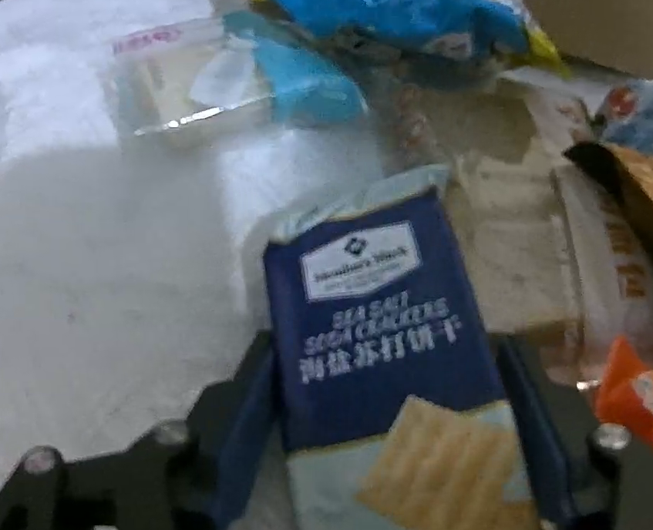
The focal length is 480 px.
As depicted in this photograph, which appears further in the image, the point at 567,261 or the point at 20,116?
the point at 20,116

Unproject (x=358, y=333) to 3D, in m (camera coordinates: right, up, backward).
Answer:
(0.007, -0.015, -0.105)

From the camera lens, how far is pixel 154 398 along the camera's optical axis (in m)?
0.117

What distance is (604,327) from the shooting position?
0.401 ft

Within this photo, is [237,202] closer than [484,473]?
No

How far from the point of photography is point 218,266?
142 millimetres

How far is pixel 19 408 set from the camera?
107 mm

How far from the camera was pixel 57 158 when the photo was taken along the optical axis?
6.13 inches

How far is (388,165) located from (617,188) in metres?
0.084

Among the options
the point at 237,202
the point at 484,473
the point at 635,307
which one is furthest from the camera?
the point at 237,202

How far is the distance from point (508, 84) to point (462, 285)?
109mm

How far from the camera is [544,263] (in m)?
0.131

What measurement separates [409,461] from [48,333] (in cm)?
10.5

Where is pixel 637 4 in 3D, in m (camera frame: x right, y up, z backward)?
(0.165, 0.141, -0.184)

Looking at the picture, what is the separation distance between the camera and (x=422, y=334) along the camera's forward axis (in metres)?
0.100

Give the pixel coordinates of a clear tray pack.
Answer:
(192, 92)

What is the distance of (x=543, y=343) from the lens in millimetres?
125

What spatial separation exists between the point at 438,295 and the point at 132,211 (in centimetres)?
10.3

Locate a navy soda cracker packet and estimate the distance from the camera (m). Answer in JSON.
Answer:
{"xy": [392, 392], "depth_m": 0.096}

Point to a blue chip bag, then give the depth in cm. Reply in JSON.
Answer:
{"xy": [392, 7], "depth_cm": 12.7}
